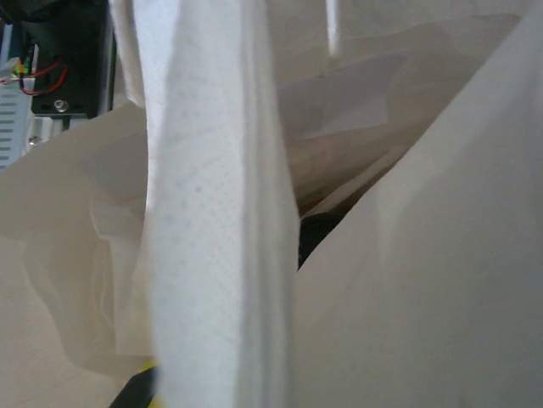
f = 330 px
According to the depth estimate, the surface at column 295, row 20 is 17.0 in from the camera.
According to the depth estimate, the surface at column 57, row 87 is 14.9 in from the camera.
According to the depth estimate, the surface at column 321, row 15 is 17.1 in from the camera.
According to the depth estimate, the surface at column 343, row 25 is 17.1 in from the camera.
